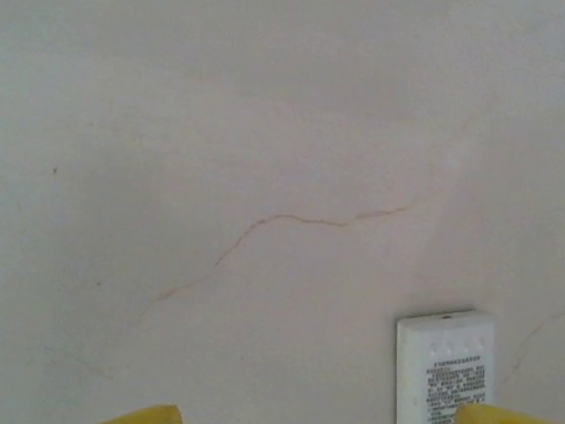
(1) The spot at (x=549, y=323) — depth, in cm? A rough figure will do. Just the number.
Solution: 27
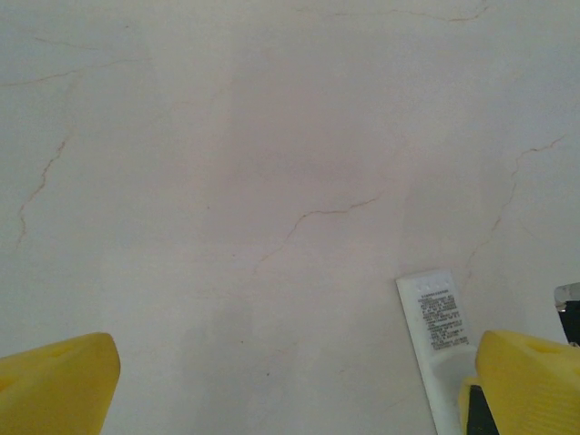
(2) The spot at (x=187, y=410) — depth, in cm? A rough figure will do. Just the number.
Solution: 26
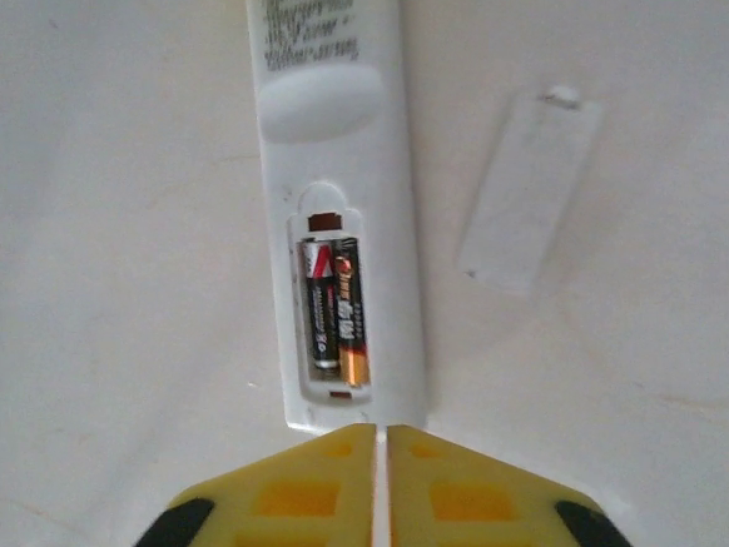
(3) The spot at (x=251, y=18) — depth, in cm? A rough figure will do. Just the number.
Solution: 16
